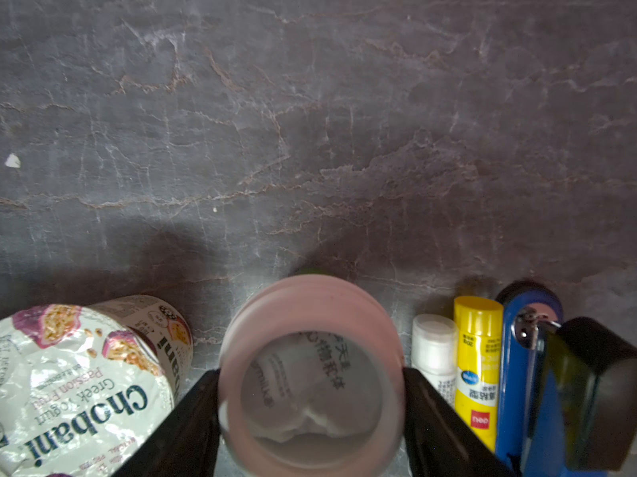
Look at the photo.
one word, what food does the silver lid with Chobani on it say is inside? yogurt
Camera distance of the yellow glue stick at (477, 363)? Roughly is fine. 16 cm
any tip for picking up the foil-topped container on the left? grip the sides, don't puncture the foil
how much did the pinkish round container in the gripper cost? can't tell from the photo
Camera distance of the spot at (434, 351)? Roughly is fine. 16 cm
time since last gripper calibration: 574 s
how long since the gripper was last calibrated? It was last calibrated 574 s ago.
